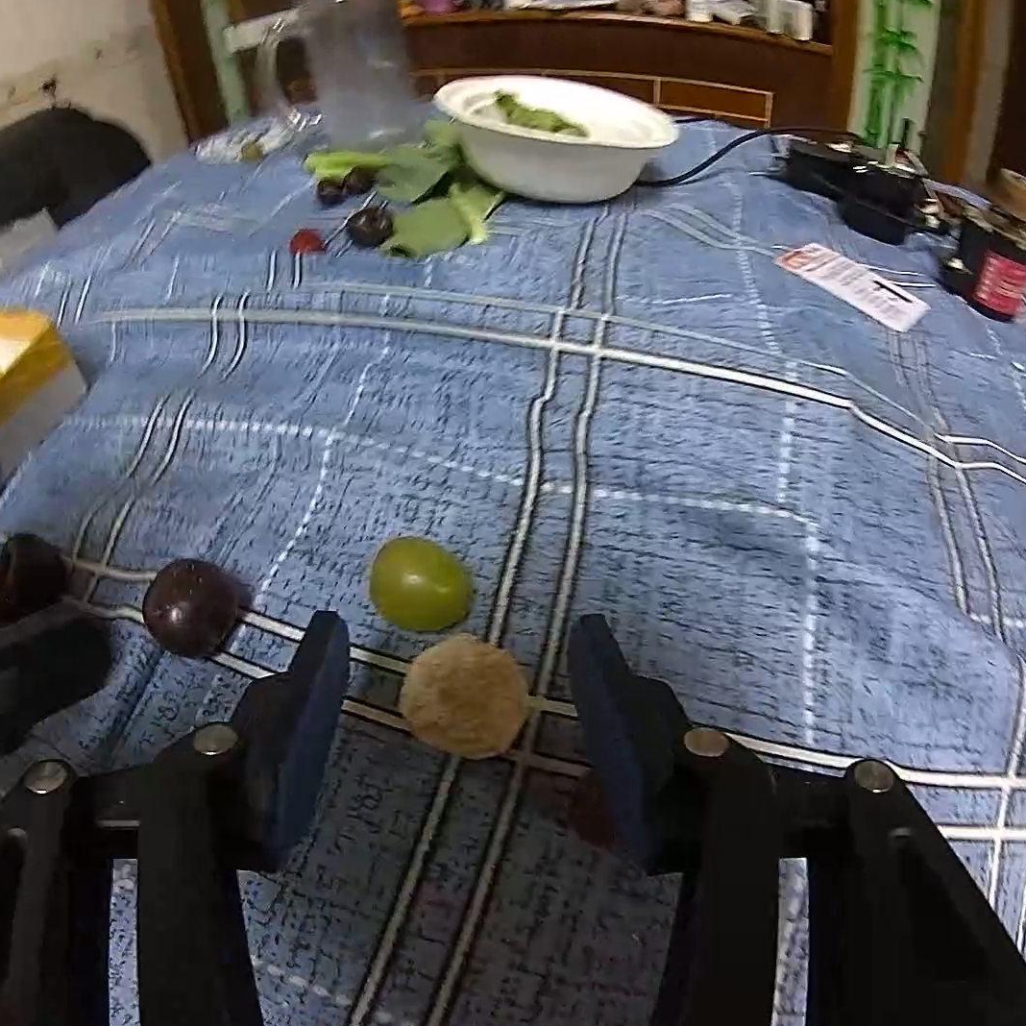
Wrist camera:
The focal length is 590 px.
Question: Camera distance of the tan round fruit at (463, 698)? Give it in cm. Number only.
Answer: 12.5

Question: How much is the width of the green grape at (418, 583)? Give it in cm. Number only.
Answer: 2.8

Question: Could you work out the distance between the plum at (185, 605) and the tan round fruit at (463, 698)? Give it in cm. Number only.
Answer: 7.6

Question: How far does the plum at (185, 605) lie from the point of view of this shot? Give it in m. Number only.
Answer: 0.141

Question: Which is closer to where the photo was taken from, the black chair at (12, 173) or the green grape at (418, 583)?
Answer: green grape

